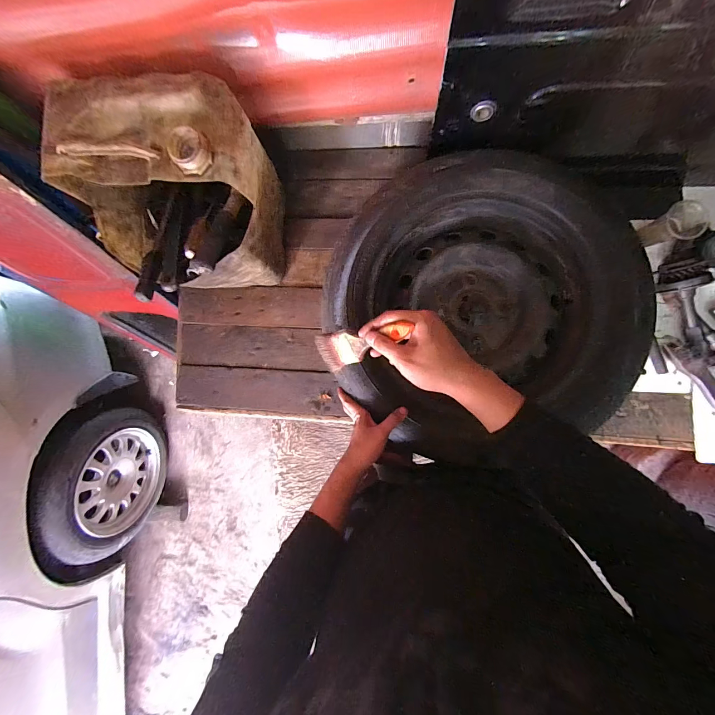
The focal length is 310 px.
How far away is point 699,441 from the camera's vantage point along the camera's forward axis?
0.62 meters

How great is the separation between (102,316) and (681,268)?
143.3 centimetres

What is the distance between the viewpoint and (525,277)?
0.55m

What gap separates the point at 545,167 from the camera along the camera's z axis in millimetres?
506

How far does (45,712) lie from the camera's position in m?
0.99

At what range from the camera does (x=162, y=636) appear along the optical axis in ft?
4.81

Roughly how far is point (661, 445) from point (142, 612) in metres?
2.06

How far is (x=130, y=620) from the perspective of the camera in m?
1.44

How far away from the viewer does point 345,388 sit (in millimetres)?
552

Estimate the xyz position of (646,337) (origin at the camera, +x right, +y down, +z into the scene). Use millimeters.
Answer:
(454, -32, 494)

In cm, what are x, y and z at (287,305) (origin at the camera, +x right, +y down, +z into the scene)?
(-16.1, -11.9, 72.7)

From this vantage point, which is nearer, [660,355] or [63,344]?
[660,355]

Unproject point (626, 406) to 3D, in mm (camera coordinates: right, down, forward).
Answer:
(554, 101, 648)

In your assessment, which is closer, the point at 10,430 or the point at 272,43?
the point at 272,43

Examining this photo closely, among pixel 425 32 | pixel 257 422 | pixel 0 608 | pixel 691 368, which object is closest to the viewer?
pixel 425 32

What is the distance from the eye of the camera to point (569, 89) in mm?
448

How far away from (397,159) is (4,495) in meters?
1.39

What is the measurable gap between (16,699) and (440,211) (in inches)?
68.22

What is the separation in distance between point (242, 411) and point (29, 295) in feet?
2.95

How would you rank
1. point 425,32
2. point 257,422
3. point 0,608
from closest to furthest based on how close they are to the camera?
point 425,32
point 0,608
point 257,422

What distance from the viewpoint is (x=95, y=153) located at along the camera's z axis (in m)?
0.46

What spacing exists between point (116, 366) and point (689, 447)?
186.8 cm

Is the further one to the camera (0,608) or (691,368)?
(0,608)
